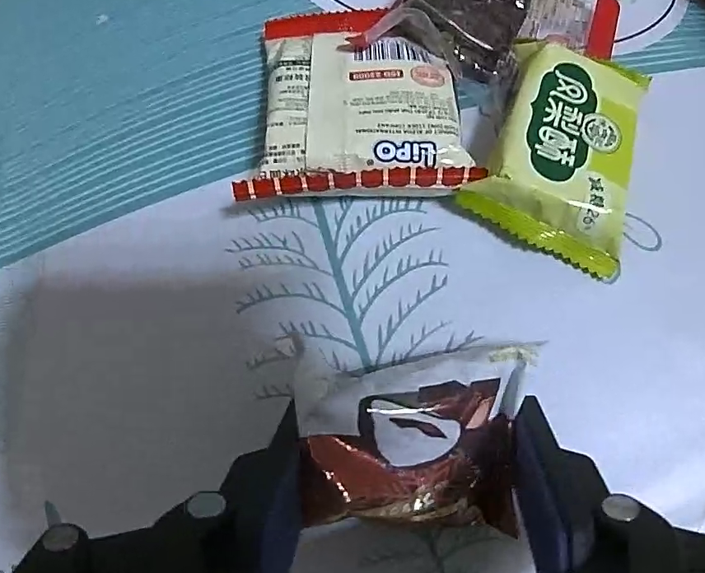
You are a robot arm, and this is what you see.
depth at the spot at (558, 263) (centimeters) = 13.6
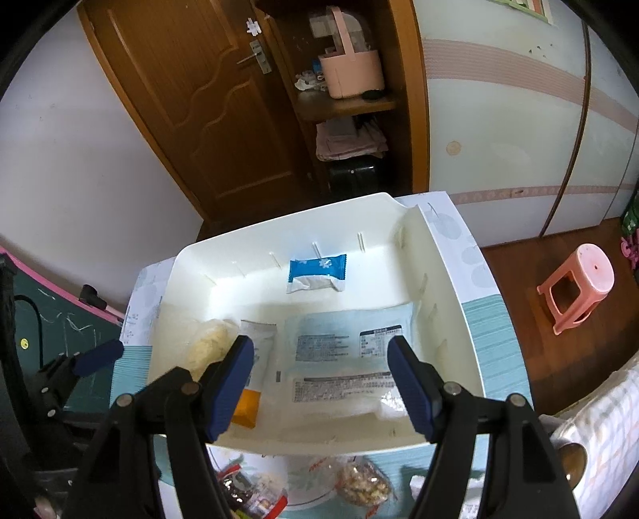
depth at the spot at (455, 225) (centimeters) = 30.9
